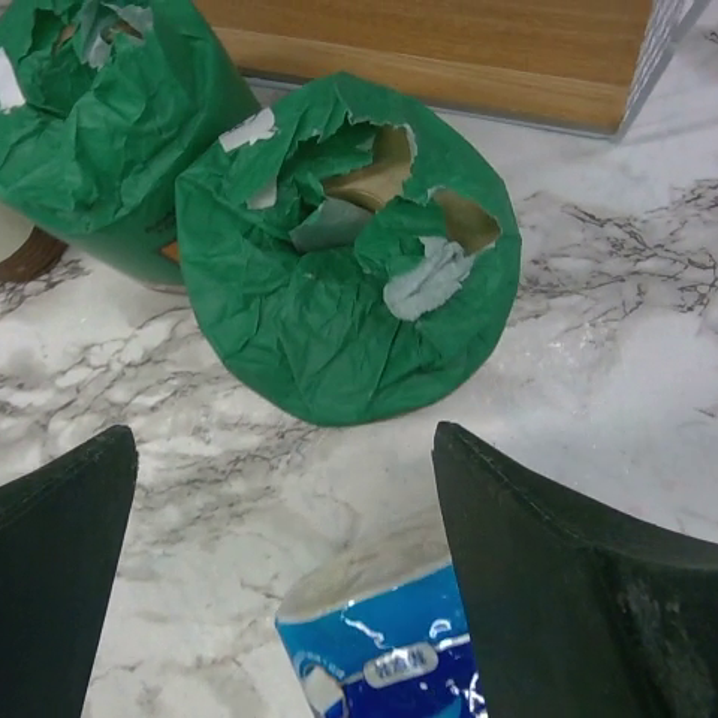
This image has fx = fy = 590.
Query: What lateral offset separates the green paper-wrapped roll @ <87, 100> from the gripper's fingertips? Use inches. Tell me briefly.
Result: 2.4 inches to the left.
Query: How far to go forward till I'm level with the green paper-wrapped roll @ <87, 100>? Use inches. Tell me briefly.
Result: Around 3.9 inches to go.
